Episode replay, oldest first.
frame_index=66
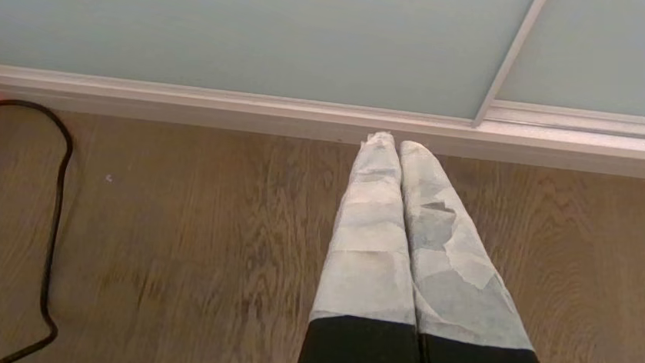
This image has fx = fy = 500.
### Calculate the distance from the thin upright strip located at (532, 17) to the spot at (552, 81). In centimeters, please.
13.2 cm.

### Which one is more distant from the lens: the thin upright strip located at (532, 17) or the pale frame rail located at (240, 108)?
The pale frame rail.

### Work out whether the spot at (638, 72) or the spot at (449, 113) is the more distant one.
The spot at (449, 113).

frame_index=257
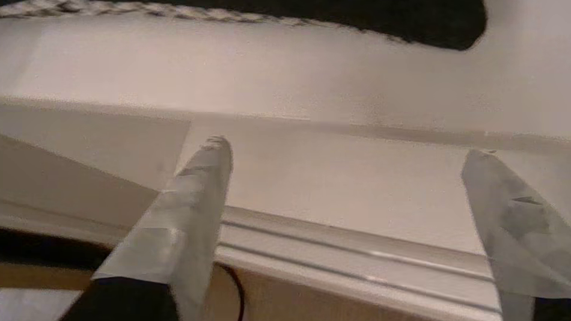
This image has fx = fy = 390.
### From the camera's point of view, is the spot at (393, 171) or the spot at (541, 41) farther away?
The spot at (393, 171).

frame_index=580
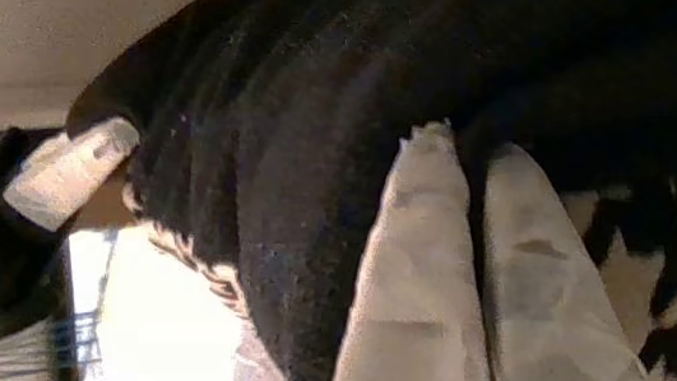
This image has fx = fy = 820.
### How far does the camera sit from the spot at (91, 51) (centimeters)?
57.8 cm.

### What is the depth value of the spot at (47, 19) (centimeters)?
55.7 cm.

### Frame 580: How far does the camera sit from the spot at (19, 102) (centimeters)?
57.0 cm.

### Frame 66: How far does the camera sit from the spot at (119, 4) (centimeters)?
58.8 cm.

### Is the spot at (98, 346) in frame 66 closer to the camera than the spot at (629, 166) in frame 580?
No.

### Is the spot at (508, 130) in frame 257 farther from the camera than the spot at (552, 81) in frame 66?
No.

